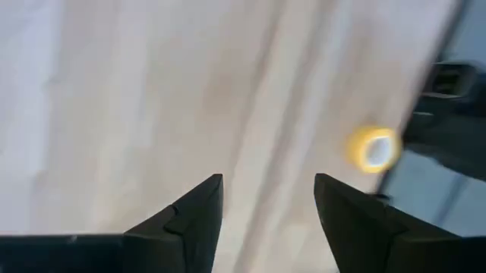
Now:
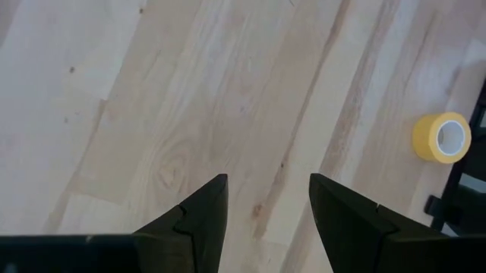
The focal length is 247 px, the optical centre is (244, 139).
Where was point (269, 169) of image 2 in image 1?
hidden
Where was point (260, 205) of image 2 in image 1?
hidden
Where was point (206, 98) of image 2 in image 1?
[131, 154]
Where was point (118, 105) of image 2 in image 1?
[46, 178]
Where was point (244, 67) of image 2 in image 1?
[163, 118]
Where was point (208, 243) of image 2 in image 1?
on the gripper
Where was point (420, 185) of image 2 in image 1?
hidden
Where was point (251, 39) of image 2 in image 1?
[166, 90]
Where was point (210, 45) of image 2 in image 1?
[123, 104]
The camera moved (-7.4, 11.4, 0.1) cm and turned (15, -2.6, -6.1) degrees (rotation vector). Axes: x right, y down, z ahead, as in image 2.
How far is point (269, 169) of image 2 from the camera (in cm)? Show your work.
Same point in image 1: hidden, so can't triangulate
Depth by eye ≈ 27.3 cm
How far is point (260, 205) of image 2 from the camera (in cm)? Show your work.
Same point in image 1: hidden, so can't triangulate
Depth by eye ≈ 27.3 cm
